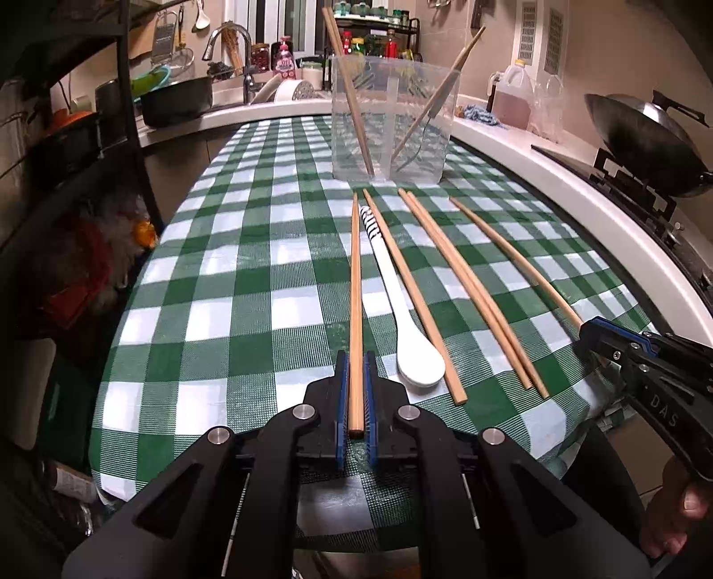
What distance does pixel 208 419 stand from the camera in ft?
0.364

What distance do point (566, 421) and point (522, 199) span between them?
31.5 centimetres

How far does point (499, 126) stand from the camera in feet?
1.846

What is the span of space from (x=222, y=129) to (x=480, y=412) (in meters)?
0.814

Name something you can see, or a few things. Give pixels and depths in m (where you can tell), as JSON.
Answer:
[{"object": "faucet", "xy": [247, 55]}, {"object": "black wok", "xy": [642, 133]}, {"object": "dark pot", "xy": [178, 100], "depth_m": 0.451}, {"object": "green-and-white checked tablecloth", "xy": [250, 285], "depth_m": 0.178}]

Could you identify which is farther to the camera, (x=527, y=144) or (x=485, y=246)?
(x=527, y=144)

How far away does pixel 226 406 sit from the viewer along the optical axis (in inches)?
4.63

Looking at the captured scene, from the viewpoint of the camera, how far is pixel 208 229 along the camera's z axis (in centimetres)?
22.7

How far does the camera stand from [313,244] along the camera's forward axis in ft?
0.704

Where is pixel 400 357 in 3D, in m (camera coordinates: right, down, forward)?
(0.022, 0.034, 0.134)

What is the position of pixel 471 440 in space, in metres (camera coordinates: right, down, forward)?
(0.033, 0.043, 0.065)

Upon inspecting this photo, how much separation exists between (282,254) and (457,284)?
132 mm

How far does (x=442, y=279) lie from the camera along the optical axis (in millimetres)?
189

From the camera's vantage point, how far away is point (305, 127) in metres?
0.550

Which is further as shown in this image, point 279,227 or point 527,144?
point 527,144

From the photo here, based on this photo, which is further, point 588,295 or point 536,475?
point 588,295

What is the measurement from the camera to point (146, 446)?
9.2 centimetres

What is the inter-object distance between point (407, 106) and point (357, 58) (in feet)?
0.265
